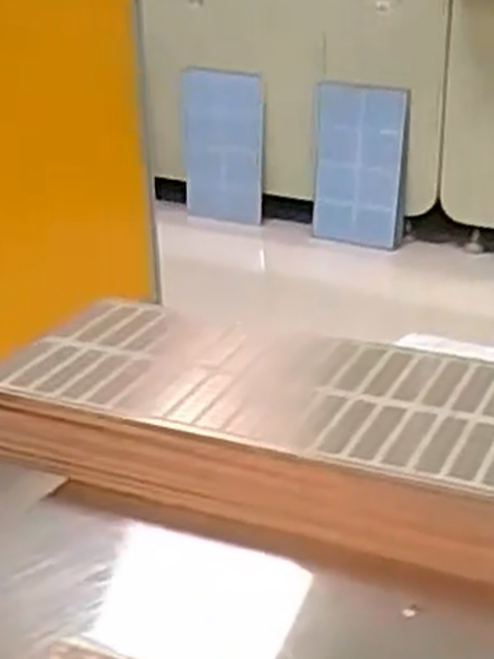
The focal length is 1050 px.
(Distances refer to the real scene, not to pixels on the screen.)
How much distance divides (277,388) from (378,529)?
196 mm

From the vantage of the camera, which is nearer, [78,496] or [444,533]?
[444,533]

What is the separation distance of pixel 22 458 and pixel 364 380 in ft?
1.161

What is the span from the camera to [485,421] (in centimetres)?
99.0

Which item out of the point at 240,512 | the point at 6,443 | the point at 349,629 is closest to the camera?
the point at 349,629

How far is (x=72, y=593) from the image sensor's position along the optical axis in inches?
34.42

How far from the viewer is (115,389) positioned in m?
1.095

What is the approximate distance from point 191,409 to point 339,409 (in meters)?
0.144

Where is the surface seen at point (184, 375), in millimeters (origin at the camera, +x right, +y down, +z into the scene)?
(-62, 48, 1064)

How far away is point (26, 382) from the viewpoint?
1.080 m

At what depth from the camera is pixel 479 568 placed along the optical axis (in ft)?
2.872

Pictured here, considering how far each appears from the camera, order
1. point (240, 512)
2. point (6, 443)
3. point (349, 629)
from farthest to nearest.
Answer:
point (6, 443) > point (240, 512) > point (349, 629)

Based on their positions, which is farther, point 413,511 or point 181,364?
point 181,364

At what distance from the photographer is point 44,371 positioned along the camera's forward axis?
3.730 ft

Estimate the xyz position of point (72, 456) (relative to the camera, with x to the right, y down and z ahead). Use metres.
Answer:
(-0.171, 0.126, 1.040)

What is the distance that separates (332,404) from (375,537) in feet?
0.569

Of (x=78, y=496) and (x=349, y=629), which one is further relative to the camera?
(x=78, y=496)

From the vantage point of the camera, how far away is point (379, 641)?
816 mm

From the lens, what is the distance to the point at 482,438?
3.231 feet

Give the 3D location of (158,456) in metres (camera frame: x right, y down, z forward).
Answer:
(-0.083, 0.121, 0.994)

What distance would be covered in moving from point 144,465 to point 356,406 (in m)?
0.212

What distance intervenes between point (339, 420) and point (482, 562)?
0.207m

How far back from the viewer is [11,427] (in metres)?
1.067
